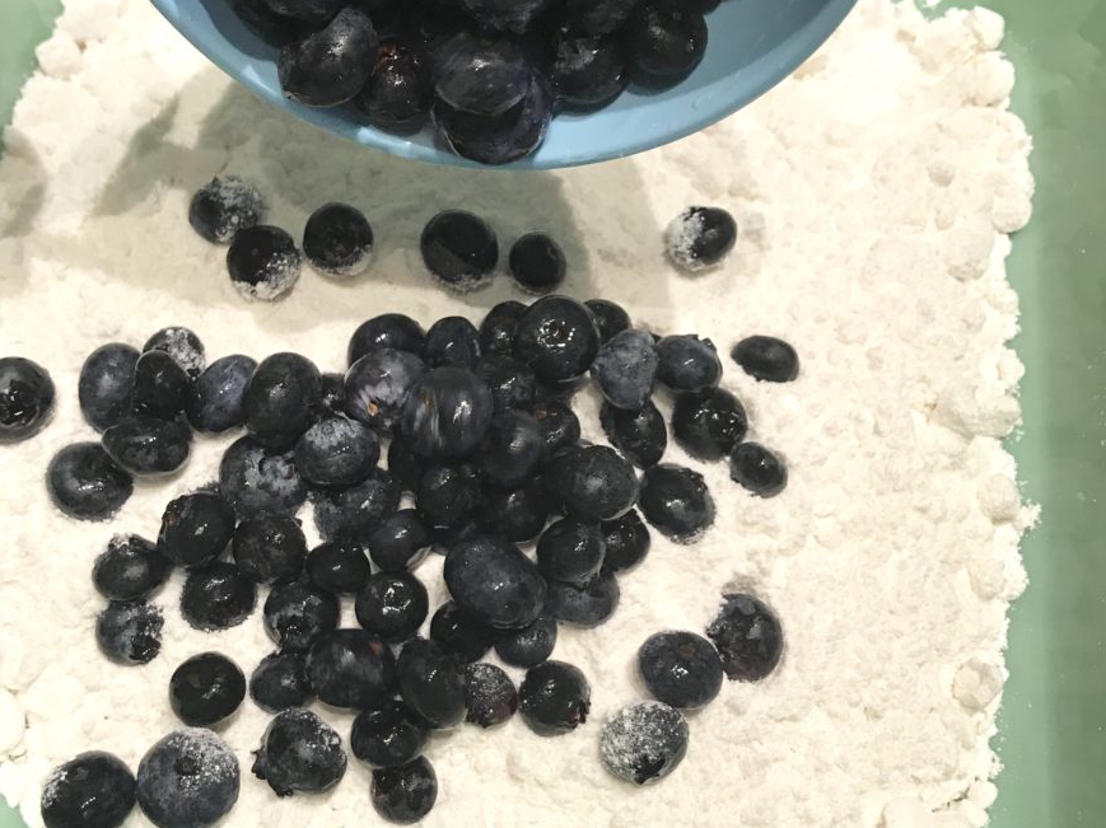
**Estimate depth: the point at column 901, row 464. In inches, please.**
10.2in

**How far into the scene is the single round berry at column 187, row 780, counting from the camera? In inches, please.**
9.5in

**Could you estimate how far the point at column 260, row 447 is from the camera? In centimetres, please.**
25.6cm

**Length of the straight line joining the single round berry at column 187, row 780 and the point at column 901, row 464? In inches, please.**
4.3in

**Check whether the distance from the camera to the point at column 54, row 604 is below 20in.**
Yes

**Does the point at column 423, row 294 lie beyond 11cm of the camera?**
Yes

